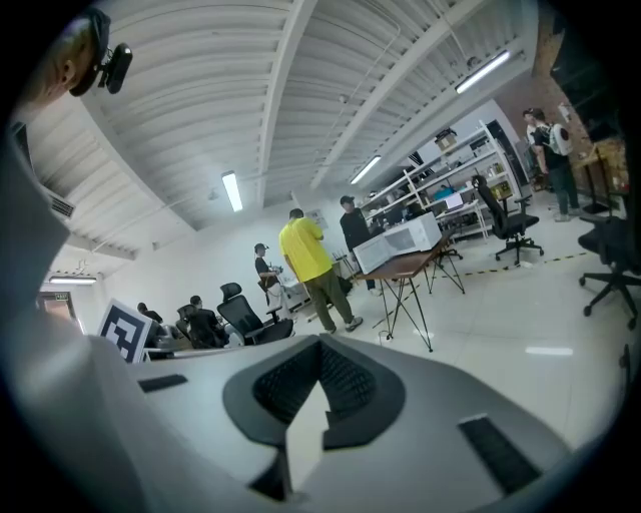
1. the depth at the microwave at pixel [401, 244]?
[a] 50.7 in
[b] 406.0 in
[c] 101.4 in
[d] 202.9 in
a
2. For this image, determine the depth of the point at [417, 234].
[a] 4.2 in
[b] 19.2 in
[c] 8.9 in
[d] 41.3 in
d
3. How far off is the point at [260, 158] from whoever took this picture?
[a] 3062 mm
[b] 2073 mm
b
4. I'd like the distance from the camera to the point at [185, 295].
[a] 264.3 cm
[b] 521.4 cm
a
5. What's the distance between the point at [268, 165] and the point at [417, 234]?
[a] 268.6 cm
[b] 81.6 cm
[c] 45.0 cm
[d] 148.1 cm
a
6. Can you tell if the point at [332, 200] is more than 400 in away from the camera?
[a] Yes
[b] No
b
